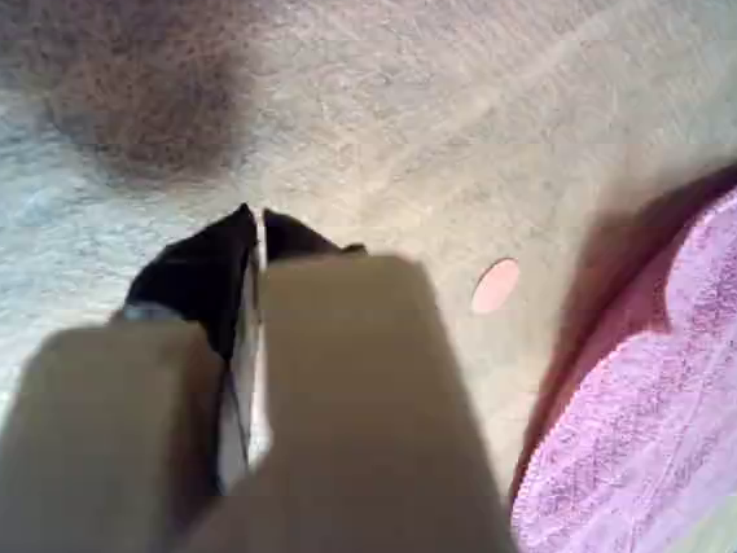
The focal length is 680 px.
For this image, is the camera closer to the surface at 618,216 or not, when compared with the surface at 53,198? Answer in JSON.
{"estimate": false}
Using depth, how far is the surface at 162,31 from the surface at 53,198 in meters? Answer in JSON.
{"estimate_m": 0.019}
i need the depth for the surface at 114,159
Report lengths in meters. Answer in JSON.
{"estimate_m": 0.065}
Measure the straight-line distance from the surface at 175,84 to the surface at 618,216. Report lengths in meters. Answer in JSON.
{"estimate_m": 0.099}
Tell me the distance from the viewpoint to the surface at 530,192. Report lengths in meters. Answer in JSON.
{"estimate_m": 0.111}
